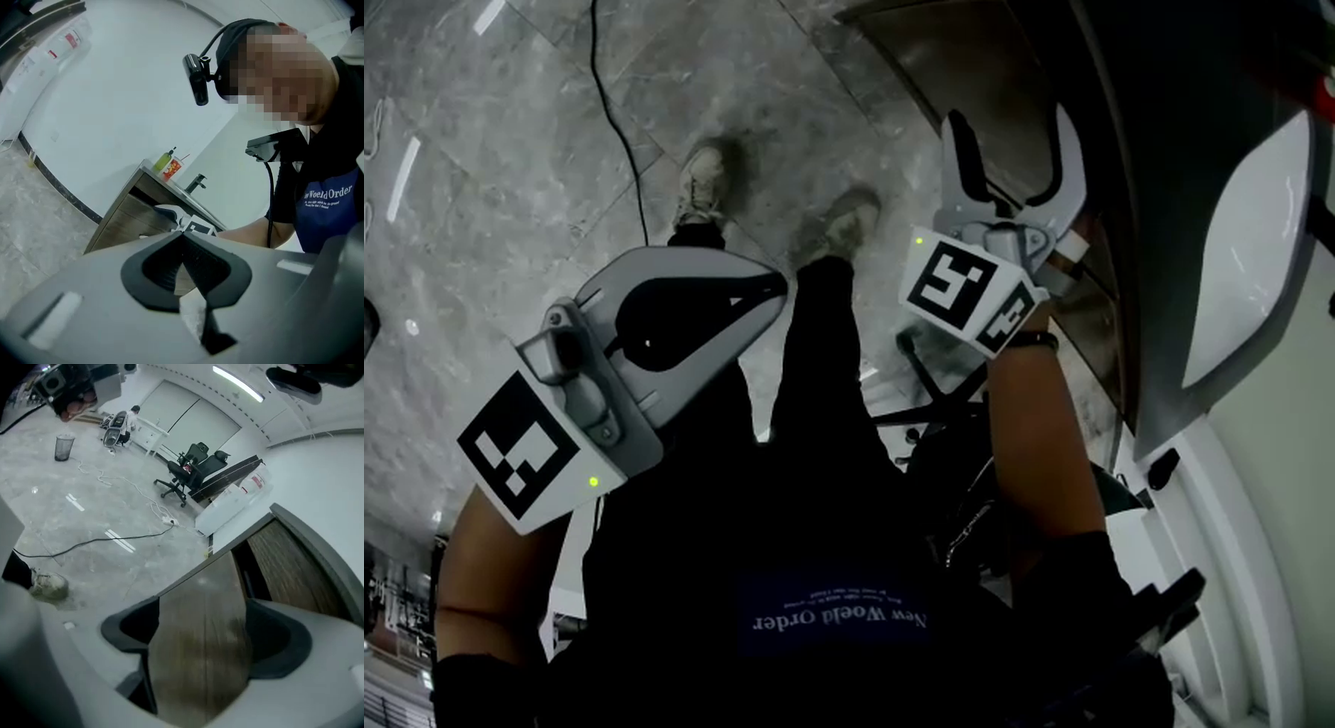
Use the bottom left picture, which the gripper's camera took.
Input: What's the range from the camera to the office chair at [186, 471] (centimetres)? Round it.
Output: The office chair at [186, 471] sits about 150 cm away.
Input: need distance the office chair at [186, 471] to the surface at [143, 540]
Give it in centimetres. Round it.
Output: The distance is about 131 cm.
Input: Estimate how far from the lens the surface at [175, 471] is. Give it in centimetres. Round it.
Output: I'd estimate 130 cm.
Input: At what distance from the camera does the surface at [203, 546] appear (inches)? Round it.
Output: Its depth is about 57 in.
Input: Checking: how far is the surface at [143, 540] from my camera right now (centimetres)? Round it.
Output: The camera is 92 cm from the surface at [143, 540].
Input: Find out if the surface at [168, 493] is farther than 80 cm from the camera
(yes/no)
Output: yes
